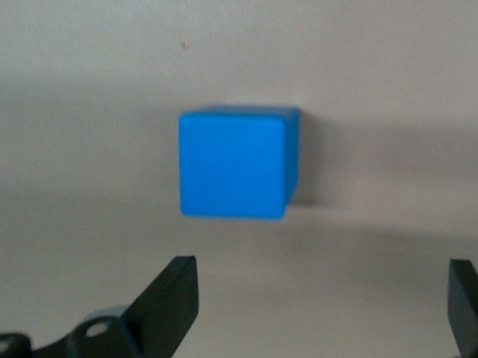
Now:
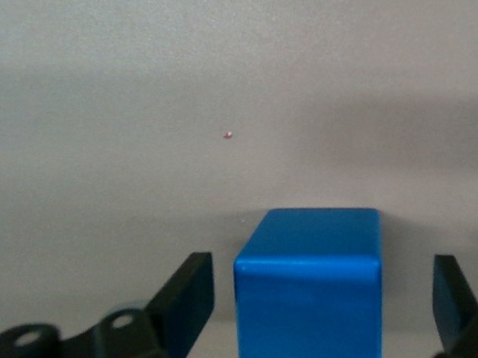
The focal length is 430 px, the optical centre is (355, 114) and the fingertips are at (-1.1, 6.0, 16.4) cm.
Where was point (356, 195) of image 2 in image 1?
[283, 96]
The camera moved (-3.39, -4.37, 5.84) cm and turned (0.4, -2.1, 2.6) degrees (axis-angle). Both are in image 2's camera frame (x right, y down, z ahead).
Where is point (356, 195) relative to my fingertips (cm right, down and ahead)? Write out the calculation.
Same point in image 1: (283, 96)
Lens distortion: small
Without the rotation = (283, 96) rotated by (-0.4, 2.1, -2.6) degrees = (298, 102)
Parallax in y = 102 - 195 = -93 px
Pixels from centre = 102 - 114 = -12 px
Depth = (focal length · move down - pixels from centre · move ahead) / parallax = (430 · (-4.37) - (-12) · 5.84) / (-93) = (-1879.1 - (-70.08)) / (-93) = -1809.02 / (-93) = 19.5 cm
Right of the camera = (x - centre x) · depth / focal length = (356 - 355) · 19.5 / 430 = 0.0 cm
Down from the camera = (y - centre y) · depth / focal length = (195 - 114) · 19.5 / 430 = 3.7 cm
From the fingertips = (right, down, depth) - fingertips = (0.0, 3.7, 19.5) - (-1.1, 6.0, 16.4) = (1.1, -2.3, 3.1) cm
Would closing now pinch that exact spot? no
